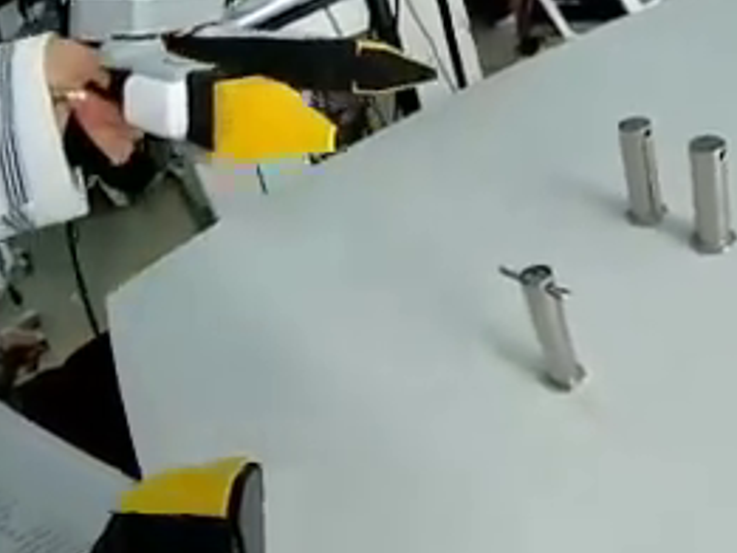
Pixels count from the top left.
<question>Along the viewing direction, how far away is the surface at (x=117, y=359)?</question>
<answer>about 0.434 m</answer>
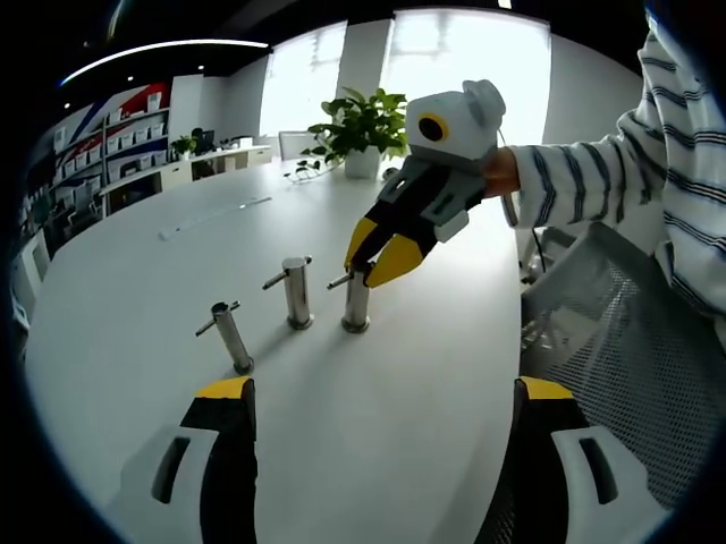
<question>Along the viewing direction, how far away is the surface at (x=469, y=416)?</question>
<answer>about 0.151 m</answer>
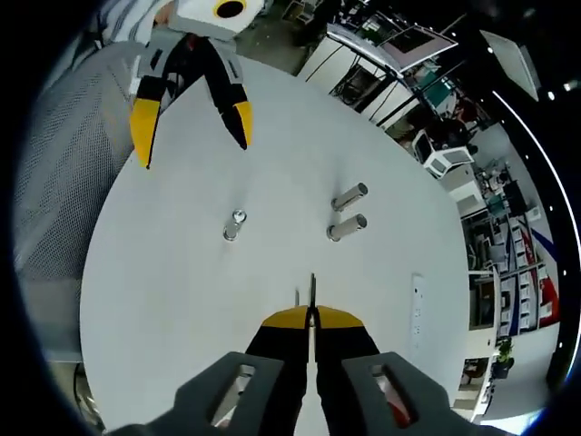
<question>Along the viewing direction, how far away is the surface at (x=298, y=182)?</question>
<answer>about 0.296 m</answer>
